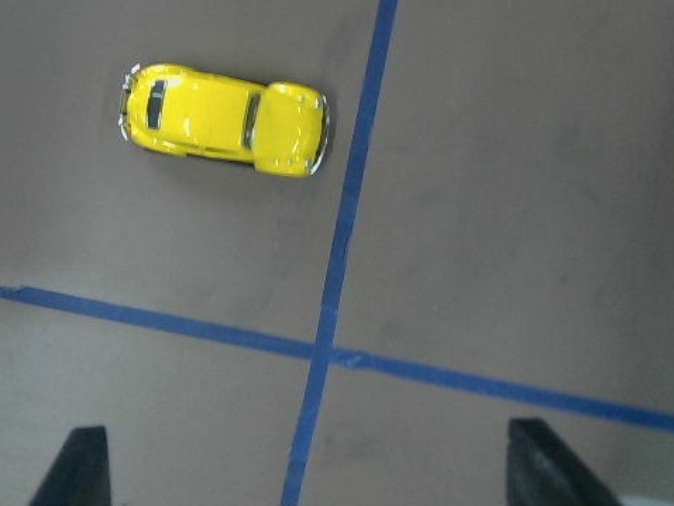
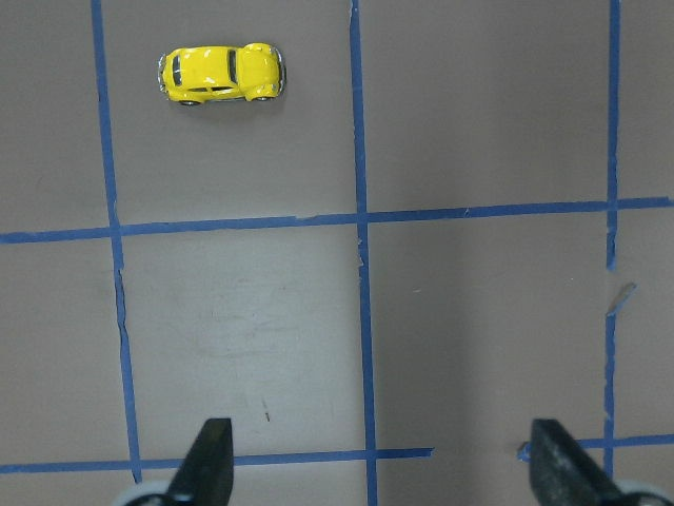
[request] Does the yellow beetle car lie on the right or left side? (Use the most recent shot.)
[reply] left
